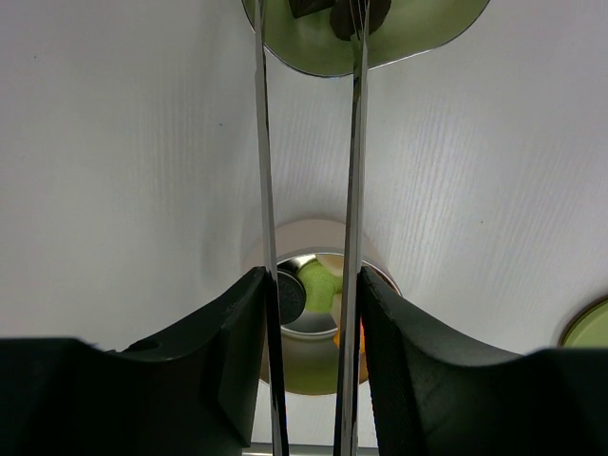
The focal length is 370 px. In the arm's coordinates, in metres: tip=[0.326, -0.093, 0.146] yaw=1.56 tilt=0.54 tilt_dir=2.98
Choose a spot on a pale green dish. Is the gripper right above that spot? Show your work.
Pale green dish: pixel (419, 26)
Going straight down, the gripper lands at: (298, 195)
Offset right in the image ≈ 0.075 m
Offset up in the image ≈ 0.109 m
Image right, in the arm's axes = (cos(yaw), sin(yaw)) = (cos(1.56), sin(1.56)) = (0.011, 1.000)
Image up, in the arm's axes = (-sin(yaw), cos(yaw)) = (-1.000, 0.011)
Move = offset right · image right + offset up · image up = 0.075 · (0.011, 1.000) + 0.109 · (-1.000, 0.011) = (-0.108, 0.076) m
Target = tip + move = (0.326, -0.093) + (-0.108, 0.076) = (0.218, -0.017) m
Length of the move = √((-0.108)² + 0.076²) = 0.132 m
Lined up (within 0.02 m)? 0.132 ≥ 0.02, so no
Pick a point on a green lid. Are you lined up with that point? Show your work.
Green lid: pixel (587, 332)
Going straight down, the gripper lands at: (298, 195)
Offset right in the image ≈ 0.251 m
Offset up in the image ≈ -0.129 m
Image right, in the arm's axes = (cos(yaw), sin(yaw)) = (cos(1.56), sin(1.56)) = (0.011, 1.000)
Image up, in the arm's axes = (-sin(yaw), cos(yaw)) = (-1.000, 0.011)
Move = offset right · image right + offset up · image up = 0.251 · (0.011, 1.000) + (-0.129) · (-1.000, 0.011) = (0.132, 0.250) m
Target = tip + move = (0.326, -0.093) + (0.132, 0.250) = (0.458, 0.157) m
Length of the move = √(0.132² + 0.250²) = 0.283 m
Lined up (within 0.02 m)? 0.283 ≥ 0.02, so no
